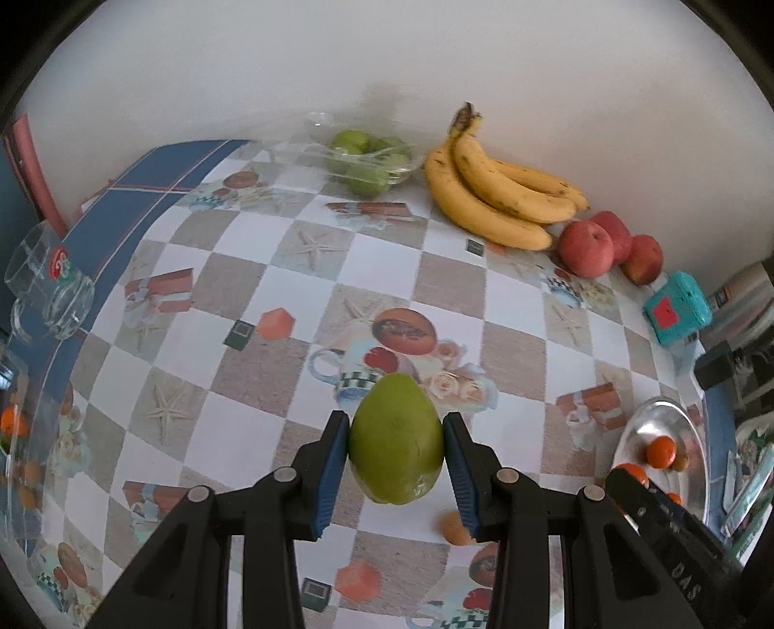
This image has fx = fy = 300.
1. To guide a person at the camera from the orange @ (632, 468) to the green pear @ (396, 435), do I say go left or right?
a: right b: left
b
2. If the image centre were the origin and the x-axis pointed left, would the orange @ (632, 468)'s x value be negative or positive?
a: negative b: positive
a
